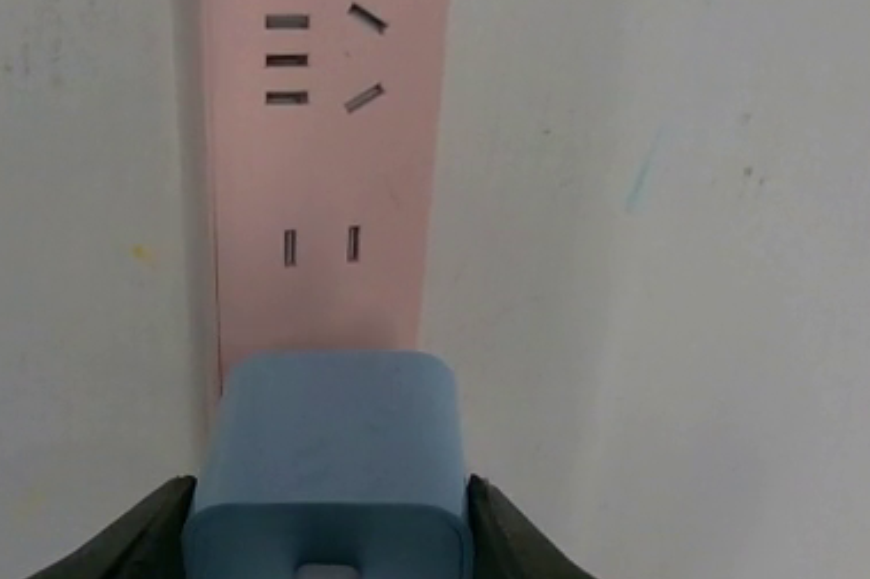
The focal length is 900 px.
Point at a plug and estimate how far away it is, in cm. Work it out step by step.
Location: (327, 456)
Edges: (193, 499), (464, 499)
Size in pixels = 464 − 193 = 271 px
Physical size ≈ 3.8 cm
Distance = focal length × physical size ÷ size in pixels = 900 × 3.8 ÷ 271 = 12.6 cm
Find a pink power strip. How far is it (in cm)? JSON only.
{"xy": [322, 157], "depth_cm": 16.4}
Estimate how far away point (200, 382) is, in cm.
21.1
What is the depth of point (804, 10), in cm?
20.5
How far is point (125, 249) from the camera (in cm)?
19.0
